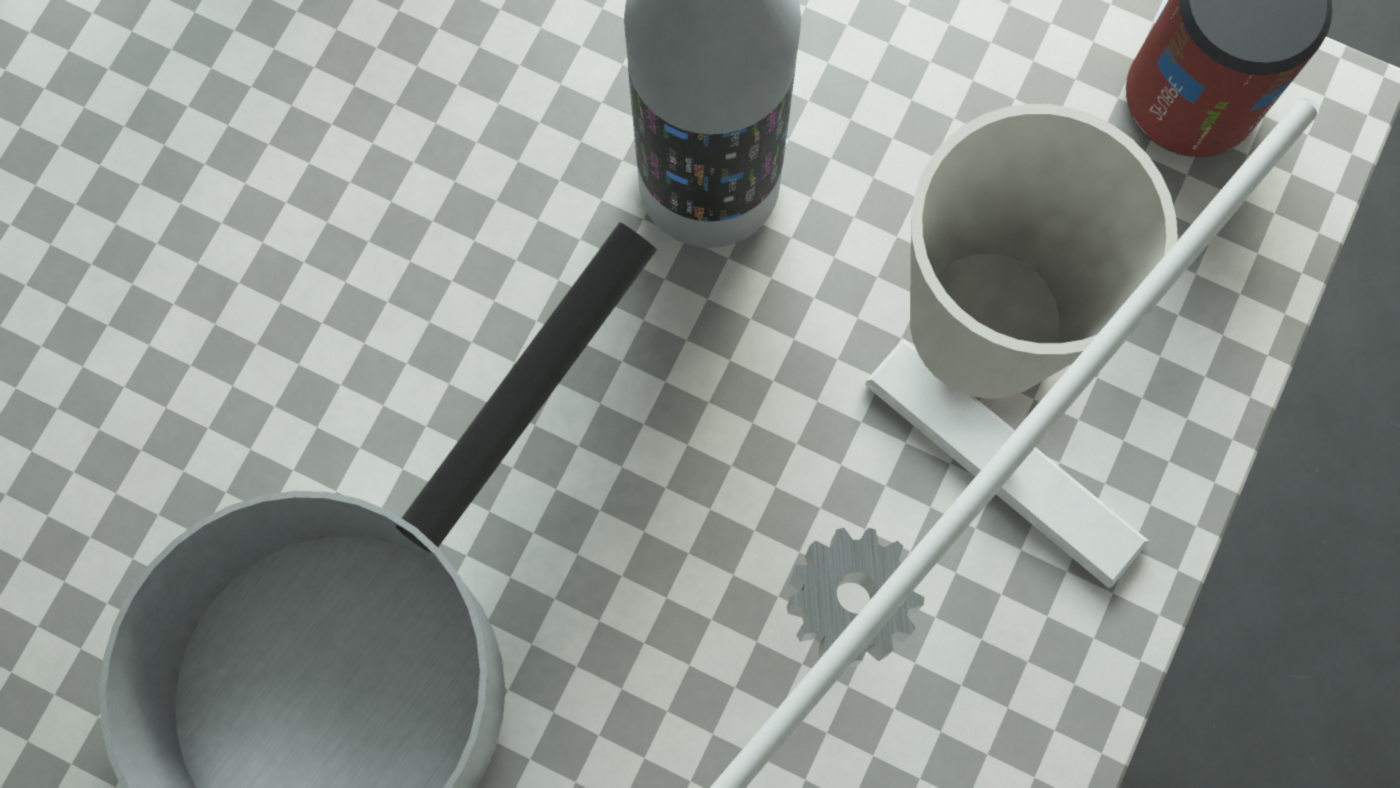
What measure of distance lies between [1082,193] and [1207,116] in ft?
1.267

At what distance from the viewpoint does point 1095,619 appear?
0.829 metres

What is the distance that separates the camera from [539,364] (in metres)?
0.746

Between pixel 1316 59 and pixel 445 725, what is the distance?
0.585 meters

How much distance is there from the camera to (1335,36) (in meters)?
1.656

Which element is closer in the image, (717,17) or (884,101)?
(717,17)

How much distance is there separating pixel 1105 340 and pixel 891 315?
1.519 ft

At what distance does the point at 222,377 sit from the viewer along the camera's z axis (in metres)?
0.860

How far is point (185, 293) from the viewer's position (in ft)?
2.857

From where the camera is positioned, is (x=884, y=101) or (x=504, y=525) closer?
(x=504, y=525)

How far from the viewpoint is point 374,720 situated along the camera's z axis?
812 millimetres

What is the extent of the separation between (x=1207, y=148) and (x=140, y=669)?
59.7cm

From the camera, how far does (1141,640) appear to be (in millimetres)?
826

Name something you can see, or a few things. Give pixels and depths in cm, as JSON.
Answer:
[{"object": "can", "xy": [1220, 68], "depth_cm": 79.3}, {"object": "pot", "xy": [335, 615], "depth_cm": 82.5}]

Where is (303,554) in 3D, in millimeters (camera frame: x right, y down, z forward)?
(-200, 81, 832)

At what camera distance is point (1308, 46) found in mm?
787

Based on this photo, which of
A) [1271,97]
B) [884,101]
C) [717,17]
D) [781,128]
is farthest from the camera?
[884,101]

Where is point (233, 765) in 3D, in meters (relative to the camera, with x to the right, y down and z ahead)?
(-0.227, 0.181, 0.806)
